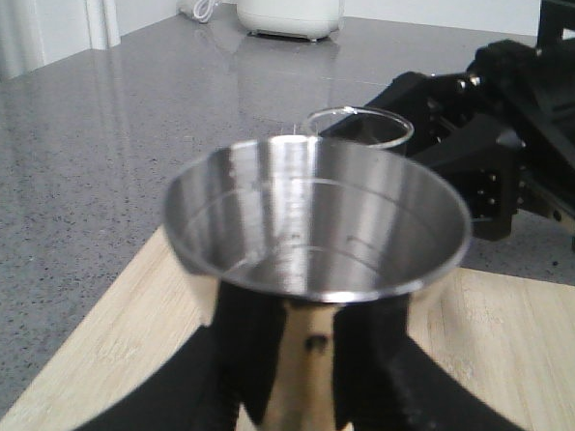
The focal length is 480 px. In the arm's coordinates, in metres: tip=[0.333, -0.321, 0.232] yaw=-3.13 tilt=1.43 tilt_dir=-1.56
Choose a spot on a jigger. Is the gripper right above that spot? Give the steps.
Jigger: pixel (317, 233)
Spot straight below the gripper: (298, 322)
Error right in the picture: about 0.002 m
Error up in the picture: about -0.005 m, after correcting for the viewing angle (in raw pixels, the point is above the landing spot)
Picture right, in the arm's axes = (cos(yaw), sin(yaw)) = (cos(-3.13), sin(-3.13)) = (-1.000, -0.012)
Picture up, in the arm's axes = (-sin(yaw), cos(yaw)) = (0.012, -1.000)
Move = error right * picture right + error up * picture up = 0.002 * (-1.000, -0.012) + (-0.005) * (0.012, -1.000) = (-0.002, 0.005) m
Goal = tip + move = (0.333, -0.321) + (-0.002, 0.005) = (0.331, -0.316) m
Distance to move = sqrt((-0.002)^2 + 0.005^2) = 0.005 m
Lined up (within 0.02 m)? 0.005 < 0.02, so yes
